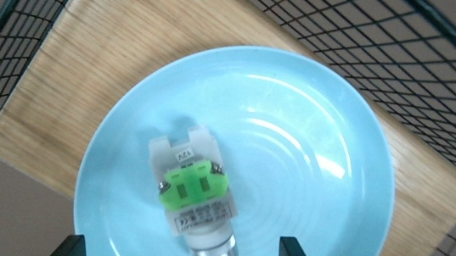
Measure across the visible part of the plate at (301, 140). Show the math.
Physical size ≈ 18.0 cm
Opposite edges: (76, 188), (393, 188)
Apparent size = 393 - 76 = 317 px
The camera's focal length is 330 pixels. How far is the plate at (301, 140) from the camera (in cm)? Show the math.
Depth = focal length · physical size / apparent size = 330 · 18.0 / 317 = 18.7 cm
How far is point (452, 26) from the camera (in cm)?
10.4
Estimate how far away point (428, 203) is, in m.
0.220
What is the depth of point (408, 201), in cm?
21.9
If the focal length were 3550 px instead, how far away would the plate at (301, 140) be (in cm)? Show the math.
Depth = focal length · physical size / apparent size = 3550 · 18.0 / 317 = 201.6 cm
